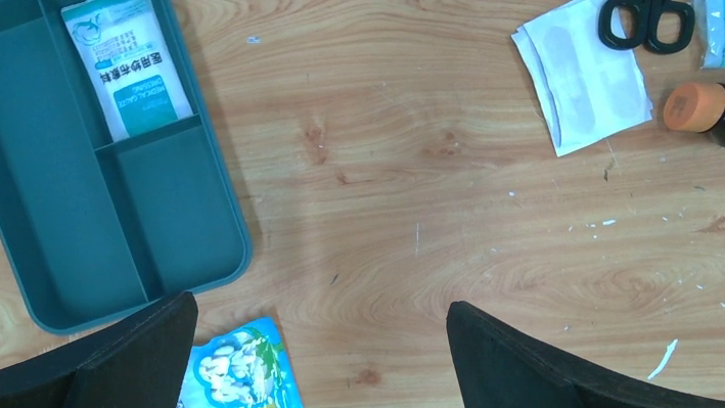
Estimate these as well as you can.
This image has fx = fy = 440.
In the wrist camera image, does the white packet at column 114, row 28 need to be moved right or left to be at the brown bottle?
=> right
Would 10 cm of travel straight ahead put the fingertips short of the brown bottle? True or false?
=> true
Does a forward move of 50 cm leave the gripper's fingertips short of the white packet? True or false?
=> false
To be placed on the brown bottle, does the white packet have to go down or up in the frame?
=> down
